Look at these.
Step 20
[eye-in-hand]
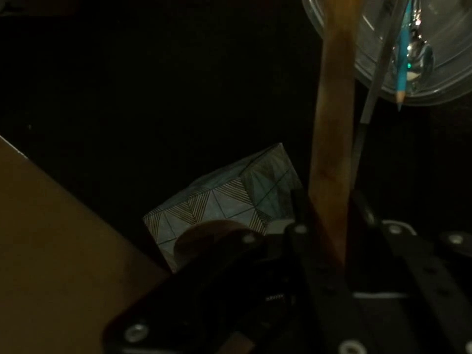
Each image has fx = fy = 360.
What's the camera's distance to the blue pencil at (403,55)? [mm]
267 mm
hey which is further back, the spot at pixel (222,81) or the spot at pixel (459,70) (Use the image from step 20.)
The spot at pixel (222,81)
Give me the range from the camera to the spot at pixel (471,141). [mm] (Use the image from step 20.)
338 mm
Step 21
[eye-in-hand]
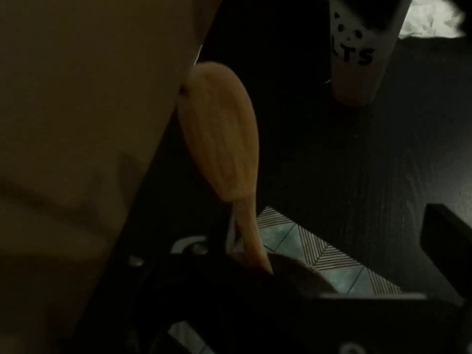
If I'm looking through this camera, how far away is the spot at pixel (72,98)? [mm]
337 mm
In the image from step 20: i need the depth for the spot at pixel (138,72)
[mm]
450 mm
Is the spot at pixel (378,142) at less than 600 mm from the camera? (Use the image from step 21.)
Yes
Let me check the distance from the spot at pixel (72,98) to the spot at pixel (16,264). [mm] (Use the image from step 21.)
148 mm
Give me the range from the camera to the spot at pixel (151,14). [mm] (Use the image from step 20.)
419 mm
